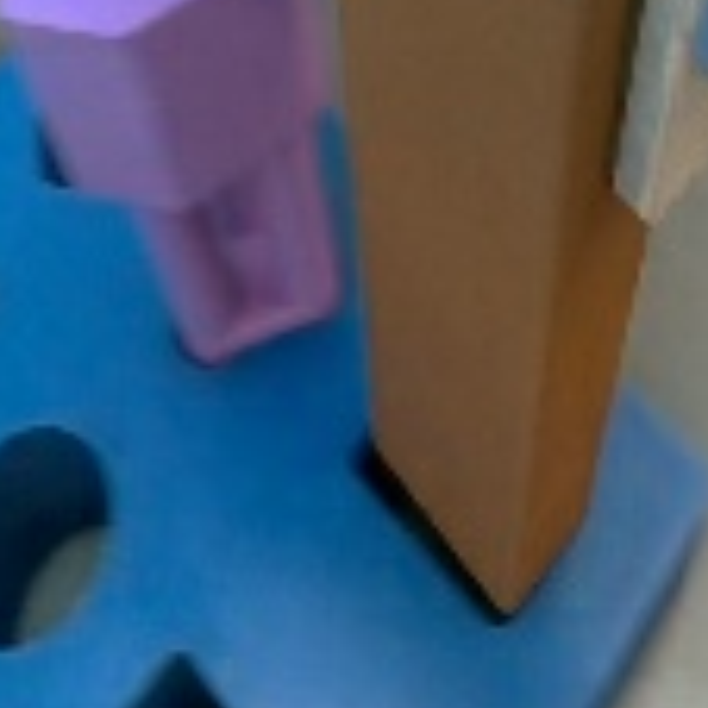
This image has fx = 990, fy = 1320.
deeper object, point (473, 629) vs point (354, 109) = point (473, 629)
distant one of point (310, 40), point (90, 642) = point (90, 642)
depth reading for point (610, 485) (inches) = 9
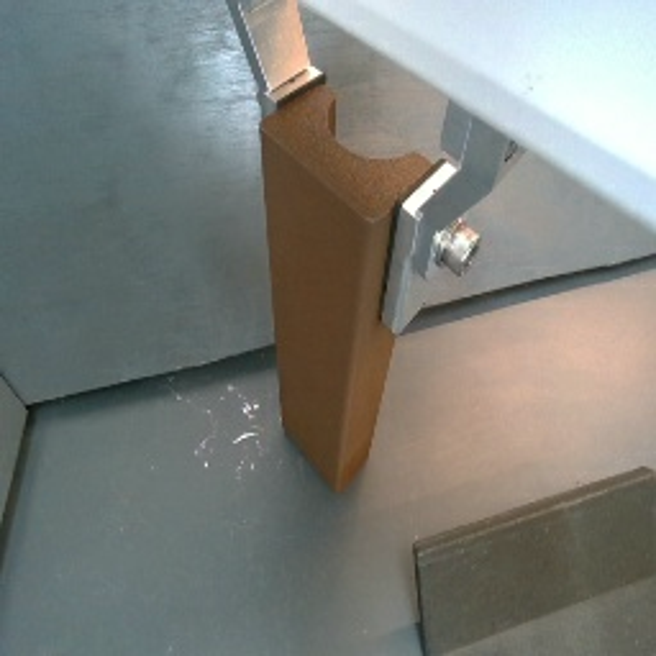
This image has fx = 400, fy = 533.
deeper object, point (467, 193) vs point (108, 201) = point (108, 201)
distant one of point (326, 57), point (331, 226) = point (326, 57)
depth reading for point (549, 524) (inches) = 7
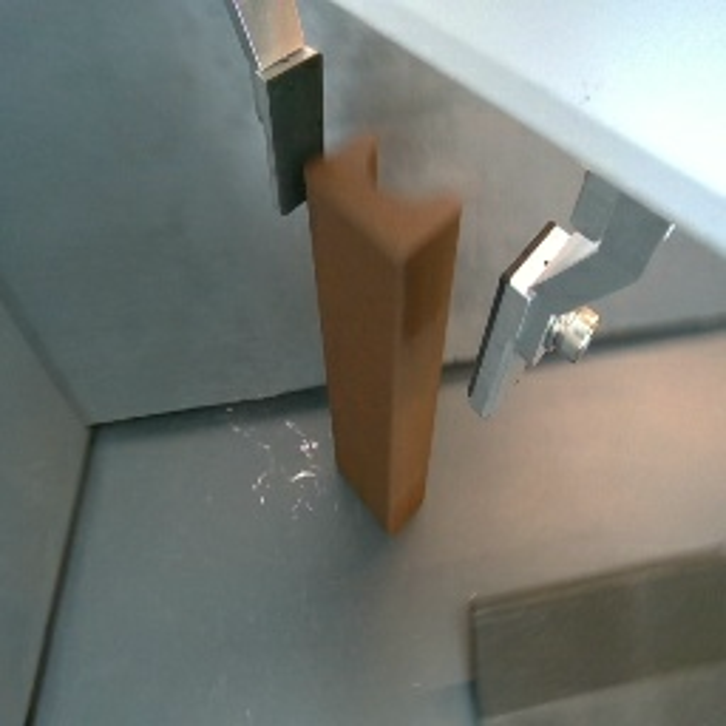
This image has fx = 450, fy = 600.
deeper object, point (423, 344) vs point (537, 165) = point (537, 165)
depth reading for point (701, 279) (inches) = 12
